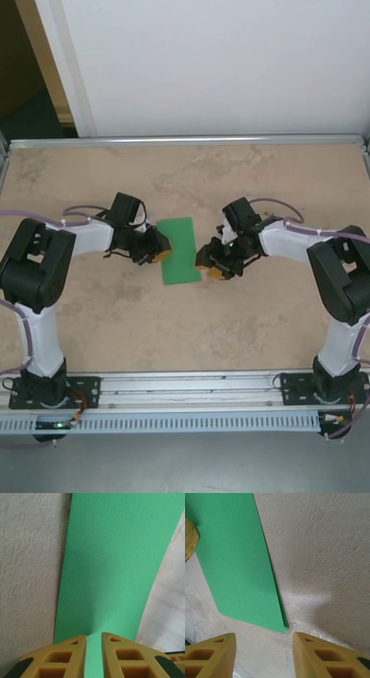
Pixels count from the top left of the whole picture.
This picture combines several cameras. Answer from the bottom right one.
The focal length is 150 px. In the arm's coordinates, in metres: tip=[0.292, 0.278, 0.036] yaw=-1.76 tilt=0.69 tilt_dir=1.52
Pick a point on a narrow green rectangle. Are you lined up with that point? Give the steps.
Narrow green rectangle: pixel (234, 558)
Going straight down, the gripper lands at: (287, 616)
Error right in the image ≈ -0.052 m
Error up in the image ≈ 0.033 m
Image right, in the arm's axes = (cos(yaw), sin(yaw)) = (cos(-1.76), sin(-1.76)) = (-0.188, -0.982)
Image up, in the arm's axes = (-sin(yaw), cos(yaw)) = (0.982, -0.188)
Move = error right × image right + error up × image up = -0.052 × (-0.188, -0.982) + 0.033 × (0.982, -0.188) = (0.042, 0.045) m
New position = tip + move = (0.292, 0.278) + (0.042, 0.045) = (0.334, 0.323) m
Distance to move = √(0.042² + 0.045²) = 0.062 m
Lined up (within 0.02 m)? 0.062 ≥ 0.02, so no
